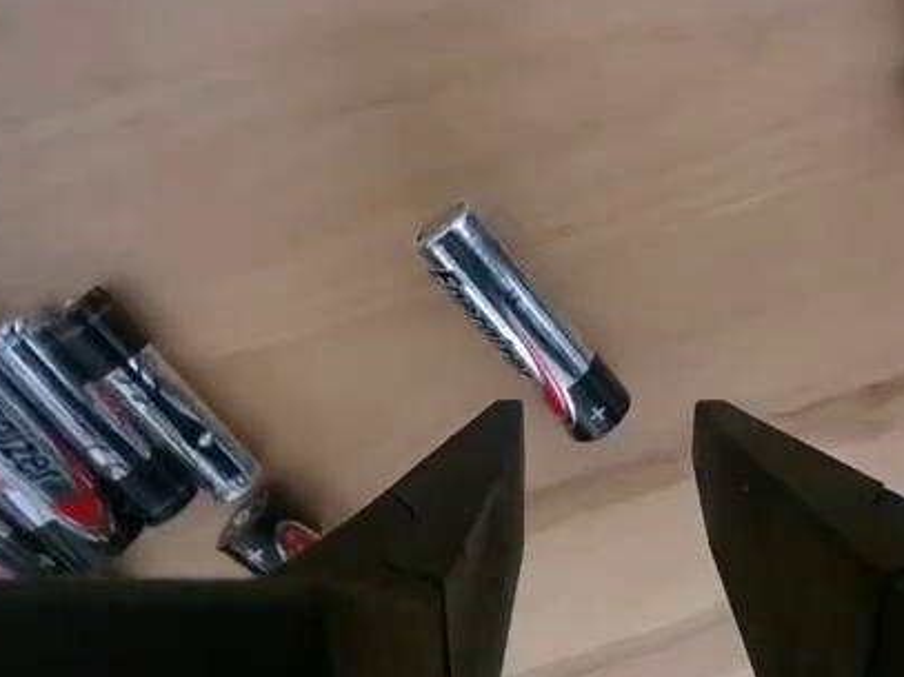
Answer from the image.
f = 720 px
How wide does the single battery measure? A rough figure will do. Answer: 1 centimetre
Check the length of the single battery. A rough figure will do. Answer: 5 centimetres
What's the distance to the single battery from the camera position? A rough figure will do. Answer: 12 centimetres
